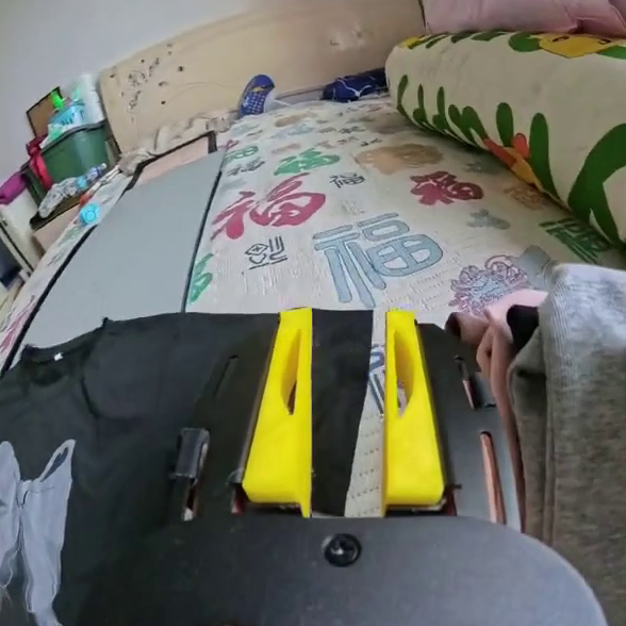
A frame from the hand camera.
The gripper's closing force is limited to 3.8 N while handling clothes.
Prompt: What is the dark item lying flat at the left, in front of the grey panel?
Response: A black shirt

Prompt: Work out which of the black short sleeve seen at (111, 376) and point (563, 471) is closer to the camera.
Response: point (563, 471)

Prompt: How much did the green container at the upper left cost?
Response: Can't tell from a photo.

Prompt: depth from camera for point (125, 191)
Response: 118.4cm

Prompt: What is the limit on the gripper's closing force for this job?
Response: The closing force is limited to 3.8 N.

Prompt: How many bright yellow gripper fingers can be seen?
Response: There are two yellow gripper fingers.

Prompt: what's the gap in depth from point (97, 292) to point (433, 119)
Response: 11.2cm

